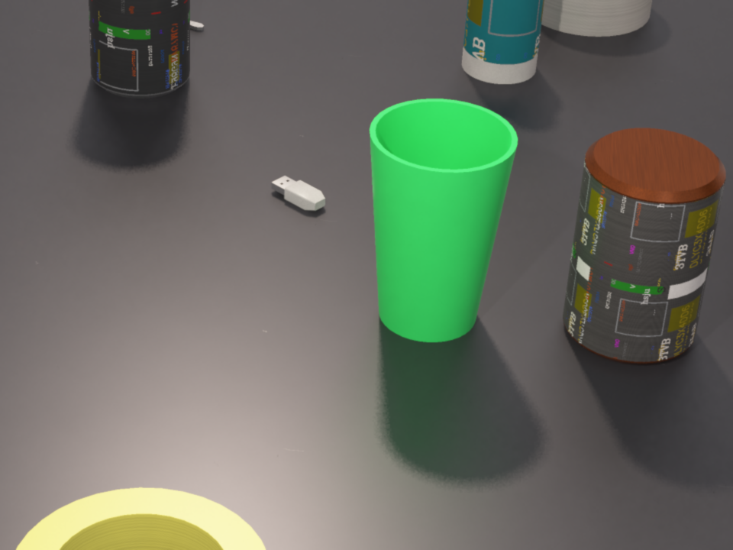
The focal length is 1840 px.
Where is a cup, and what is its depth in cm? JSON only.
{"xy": [436, 211], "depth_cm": 95.0}
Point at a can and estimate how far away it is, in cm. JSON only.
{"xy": [642, 244], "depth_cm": 95.3}
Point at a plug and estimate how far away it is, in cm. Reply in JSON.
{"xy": [299, 193], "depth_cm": 111.2}
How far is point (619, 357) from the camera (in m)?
0.99
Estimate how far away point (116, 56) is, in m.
1.20
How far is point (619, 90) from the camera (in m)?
1.26
